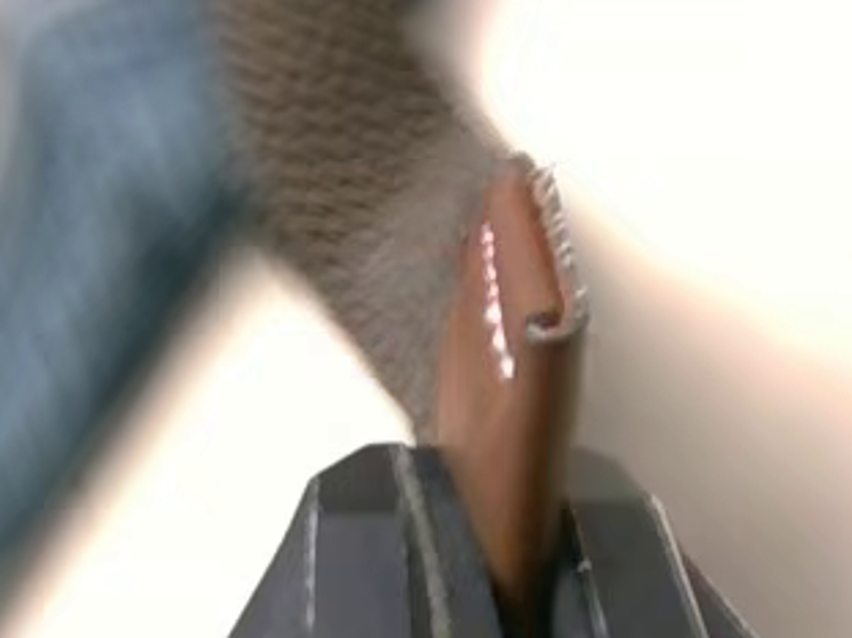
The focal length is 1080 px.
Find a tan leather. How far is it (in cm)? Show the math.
Location: (499, 398)
Edge pixels: (485, 558), (534, 164)
Size in the image = √((534 - 485)² + (558 - 164)²) = 397 px
Real size ≈ 2.6 cm
Depth = focal length · real size / size in the image = 1080 · 2.6 / 397 = 7.1 cm
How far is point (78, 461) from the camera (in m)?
0.204
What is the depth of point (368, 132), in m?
0.128
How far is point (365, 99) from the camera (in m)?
0.129
